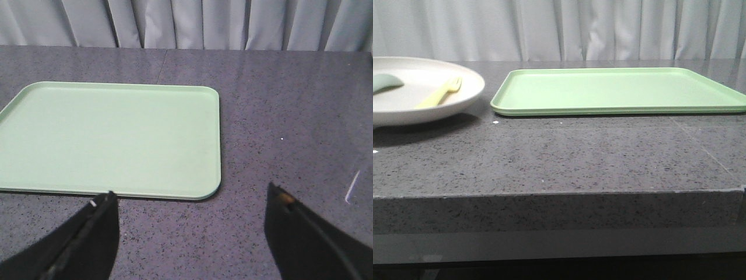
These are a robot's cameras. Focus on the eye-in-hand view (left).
Which way to the green tray seen at 111,137 from the tool tip, left or right? Reply in plain English. It's left for the green tray seen at 111,137.
How far forward along the tool axis does the green tray seen at 111,137 sit relative to the gripper's fingertips? Reply in plain English. That'd be 0.325 metres.
